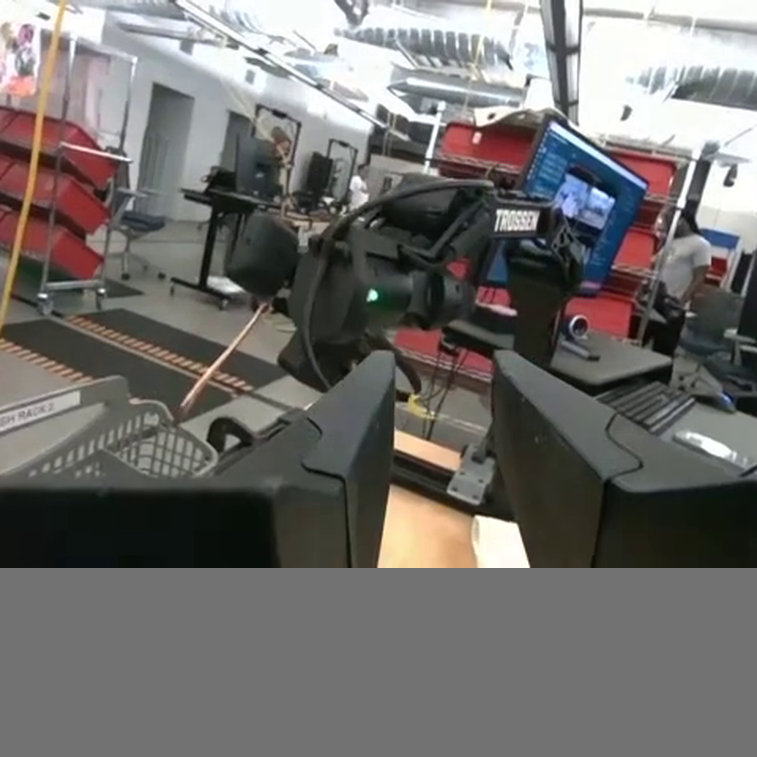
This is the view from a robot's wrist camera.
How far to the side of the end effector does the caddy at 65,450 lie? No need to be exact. left 286 millimeters
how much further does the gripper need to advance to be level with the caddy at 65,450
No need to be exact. 248 millimeters
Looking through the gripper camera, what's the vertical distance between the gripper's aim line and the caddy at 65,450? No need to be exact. down 211 millimeters
